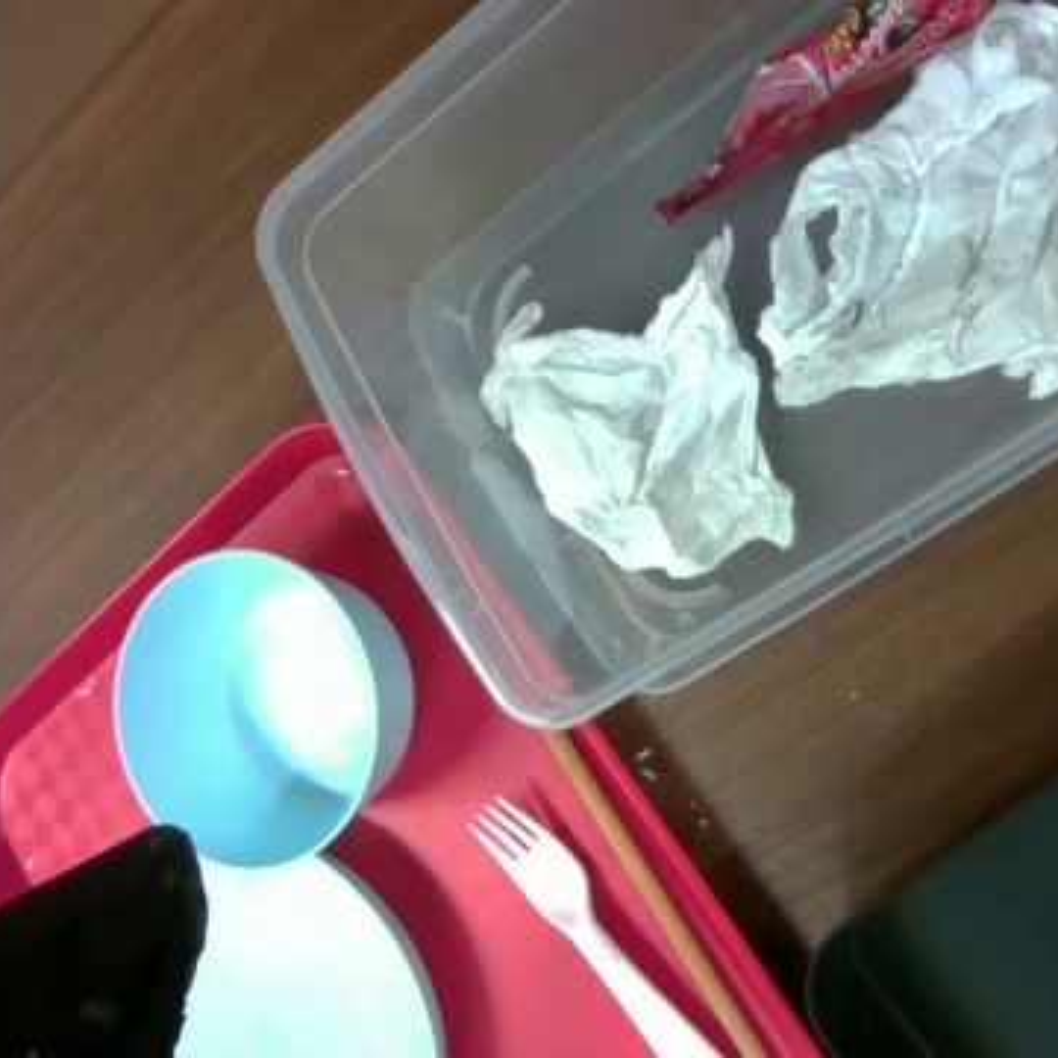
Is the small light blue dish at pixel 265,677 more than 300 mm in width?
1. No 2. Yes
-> 1.
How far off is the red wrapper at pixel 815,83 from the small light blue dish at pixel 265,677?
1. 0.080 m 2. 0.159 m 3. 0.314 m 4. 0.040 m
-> 3.
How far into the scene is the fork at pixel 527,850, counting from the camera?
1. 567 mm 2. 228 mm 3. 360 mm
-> 3.
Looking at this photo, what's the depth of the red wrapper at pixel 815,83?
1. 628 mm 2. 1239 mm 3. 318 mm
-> 3.
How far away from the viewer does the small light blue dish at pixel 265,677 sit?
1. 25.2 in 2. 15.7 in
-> 2.
